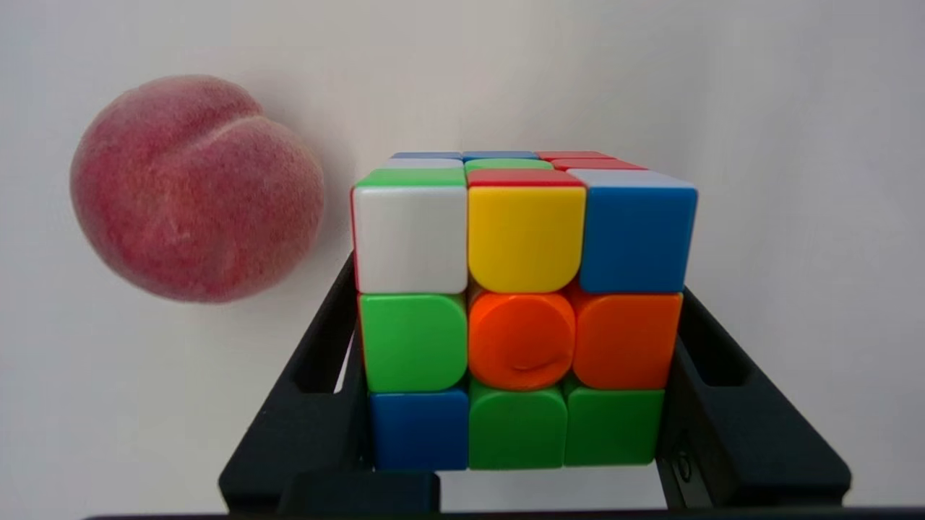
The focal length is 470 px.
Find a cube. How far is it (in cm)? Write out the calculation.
Position in the image: (640, 201)
Edge pixels: (584, 230), (691, 230)
Apparent span = 691 - 584 = 107 px
True span ≈ 1.9 cm
Depth = focal length * true span / apparent span = 470 * 1.9 / 107 = 8.3 cm
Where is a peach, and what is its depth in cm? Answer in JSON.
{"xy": [197, 185], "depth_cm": 12.6}
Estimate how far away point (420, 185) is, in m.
0.08
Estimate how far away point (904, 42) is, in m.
0.16
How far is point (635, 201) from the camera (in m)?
0.08
